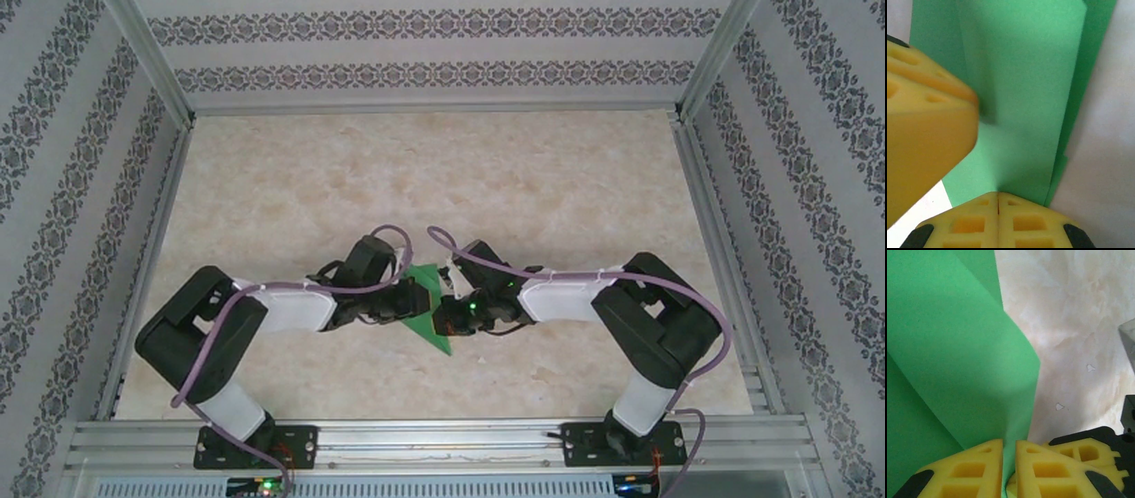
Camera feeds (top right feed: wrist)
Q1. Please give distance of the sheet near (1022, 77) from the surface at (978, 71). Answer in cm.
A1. 2

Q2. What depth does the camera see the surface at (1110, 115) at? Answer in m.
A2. 0.06

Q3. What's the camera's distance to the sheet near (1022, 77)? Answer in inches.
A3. 3

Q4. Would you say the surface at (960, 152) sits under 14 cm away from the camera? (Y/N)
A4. Y.

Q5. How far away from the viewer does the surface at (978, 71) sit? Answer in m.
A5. 0.08

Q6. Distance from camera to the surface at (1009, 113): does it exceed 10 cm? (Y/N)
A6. N.

